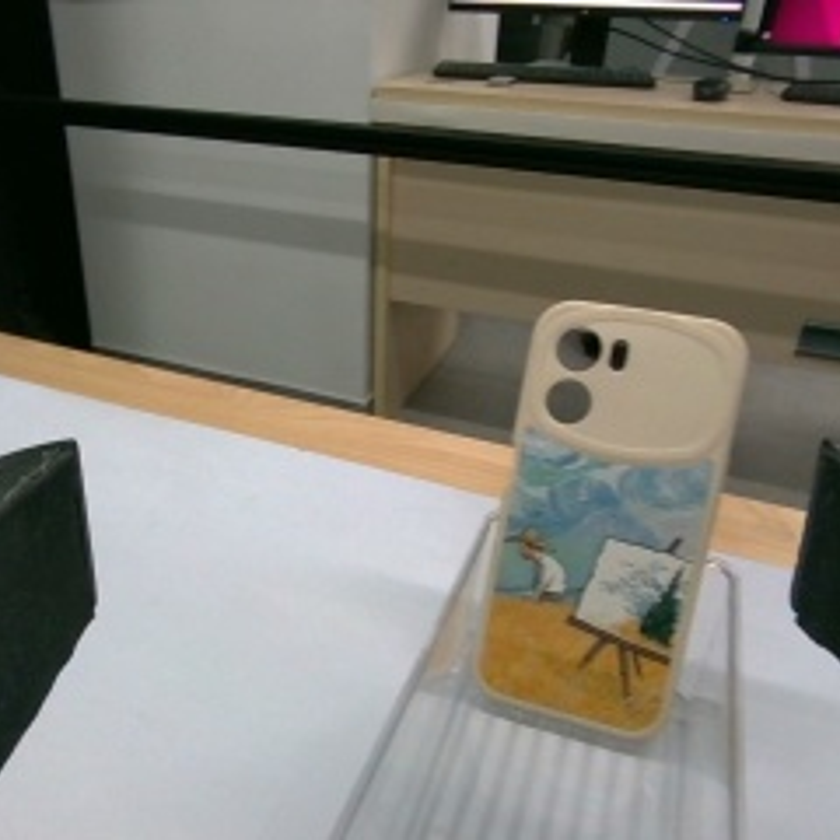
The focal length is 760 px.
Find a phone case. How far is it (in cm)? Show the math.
Position in the image: (631, 379)
Edge pixels: (566, 719), (647, 314)
Apparent span = sqrt((647 - 566)**2 + (719 - 314)**2) = 413 px
Real span ~ 16.4 cm
Depth = focal length * real span / apparent span = 760 * 16.4 / 413 = 30.2 cm
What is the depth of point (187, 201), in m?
1.686
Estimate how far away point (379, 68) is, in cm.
141.8
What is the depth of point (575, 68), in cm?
157.9
